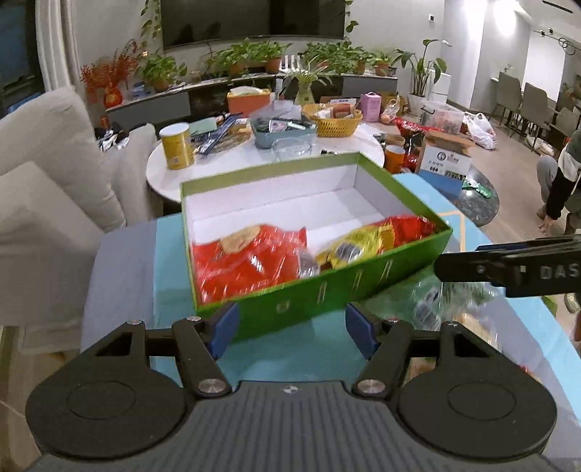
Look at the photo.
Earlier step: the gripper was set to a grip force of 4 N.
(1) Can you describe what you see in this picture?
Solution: Your black gripper is over a table holding an open box with colourful bags inside, with a sofa, a cluttered white table and potted plants behind it.
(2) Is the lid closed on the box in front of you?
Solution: No, the box is open and you can see the bags inside it.
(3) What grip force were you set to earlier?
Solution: My gripper was set to 4 N.
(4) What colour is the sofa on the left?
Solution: Grey
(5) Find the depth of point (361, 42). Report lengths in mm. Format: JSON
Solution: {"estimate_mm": 1996}
